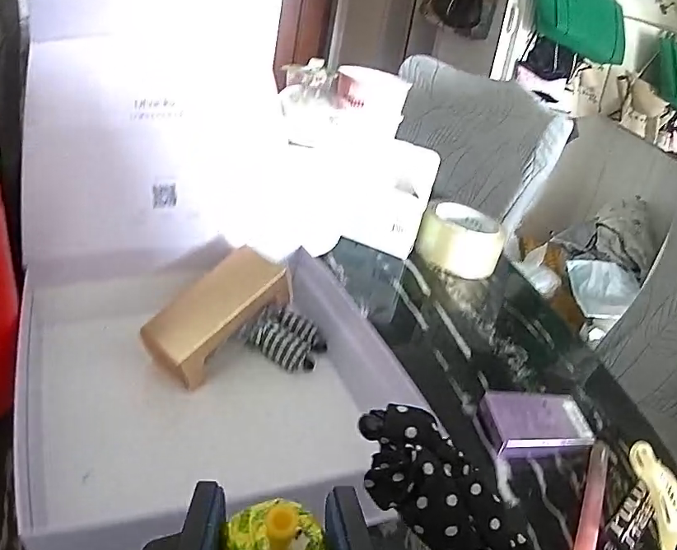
shallower of the spot at column 443, row 400 and the spot at column 648, row 84:
The spot at column 443, row 400.
viewer distance to the spot at column 530, row 118:
71 cm.
the spot at column 602, row 86 depth from viewpoint:
200 cm.
the spot at column 137, row 52 camera depth:
40 cm.
the spot at column 198, row 315 camera range:
32 cm.
the spot at column 383, row 100 depth from viewpoint:
56 cm.
